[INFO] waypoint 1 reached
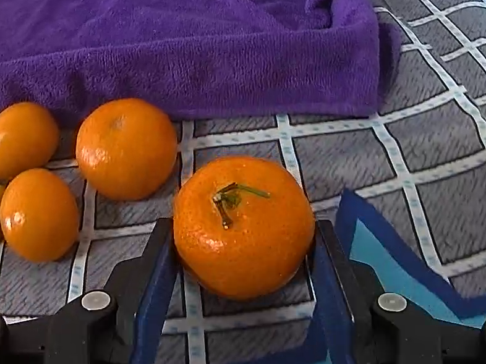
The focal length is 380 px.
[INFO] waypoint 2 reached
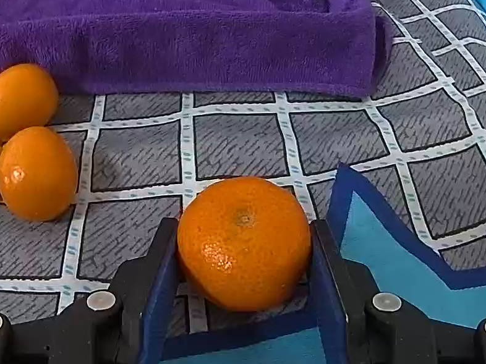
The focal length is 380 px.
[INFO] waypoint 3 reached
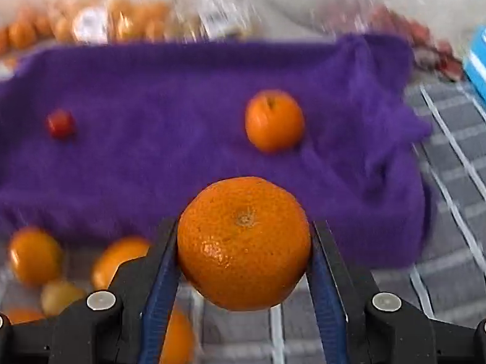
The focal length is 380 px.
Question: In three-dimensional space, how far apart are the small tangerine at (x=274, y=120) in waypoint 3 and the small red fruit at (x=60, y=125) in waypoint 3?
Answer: 0.170 m

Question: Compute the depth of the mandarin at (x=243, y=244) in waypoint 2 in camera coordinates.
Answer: 0.095 m

